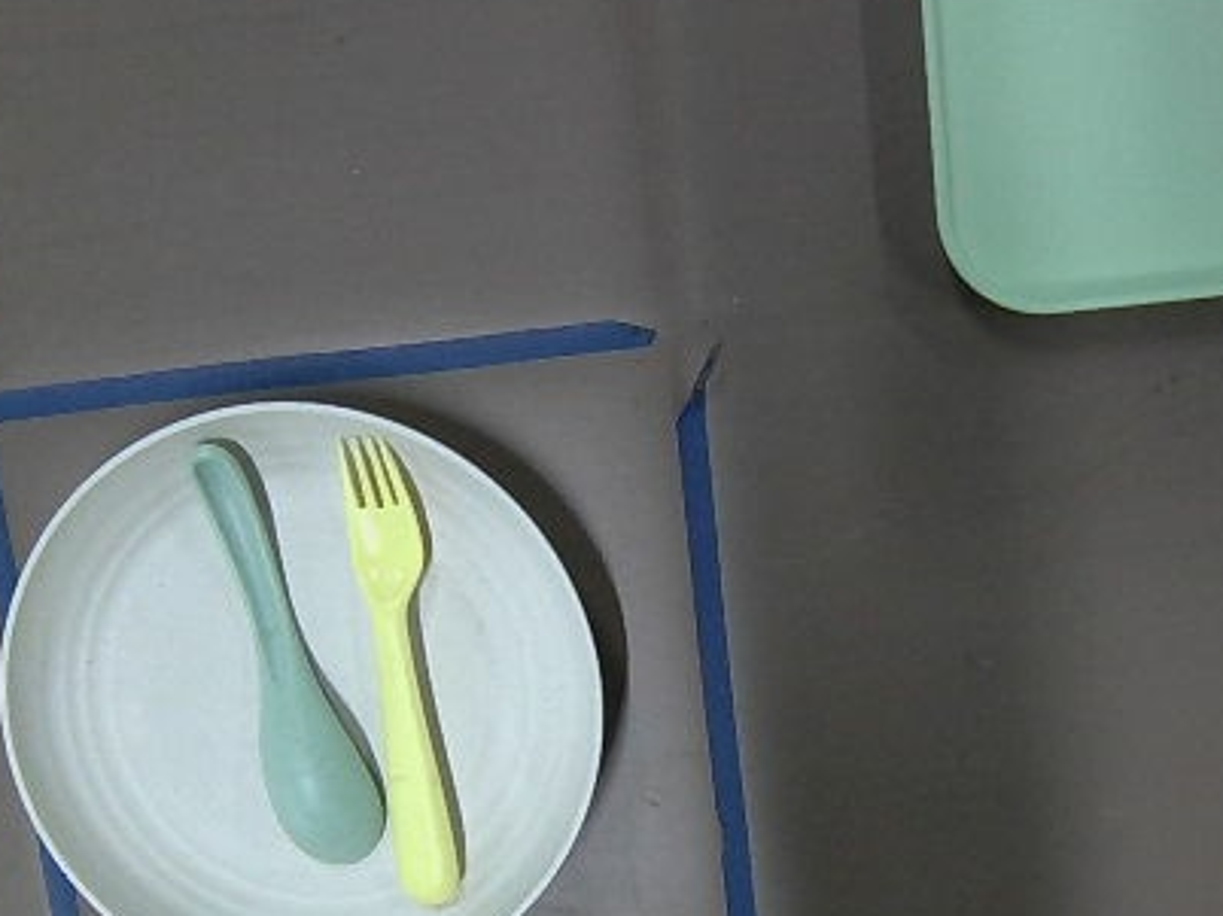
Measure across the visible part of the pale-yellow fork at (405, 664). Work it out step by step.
Actual size: about 16.1 cm
Endpoints: (376, 436), (437, 907)
Size in pixels = sqrt((437 - 376)^2 + (907 - 436)^2) = 475 px
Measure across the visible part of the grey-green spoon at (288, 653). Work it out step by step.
Actual size: about 14.7 cm
Endpoints: (237, 446), (341, 862)
Size in pixels = sqrt((341 - 237)^2 + (862 - 446)^2) = 429 px
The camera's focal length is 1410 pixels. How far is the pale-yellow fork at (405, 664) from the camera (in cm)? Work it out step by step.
Depth = focal length * actual size / size in pixels = 1410 * 16.1 / 475 = 47.8 cm
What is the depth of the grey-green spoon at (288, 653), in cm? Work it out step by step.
Depth = focal length * actual size / size in pixels = 1410 * 14.7 / 429 = 48.3 cm
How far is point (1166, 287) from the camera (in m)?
0.456
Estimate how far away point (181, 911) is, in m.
0.495
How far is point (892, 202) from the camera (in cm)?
45.8
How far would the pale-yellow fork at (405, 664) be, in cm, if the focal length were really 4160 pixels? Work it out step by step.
Depth = focal length * actual size / size in pixels = 4160 * 16.1 / 475 = 141.0 cm
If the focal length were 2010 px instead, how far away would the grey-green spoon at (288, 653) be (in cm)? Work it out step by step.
Depth = focal length * actual size / size in pixels = 2010 * 14.7 / 429 = 68.9 cm
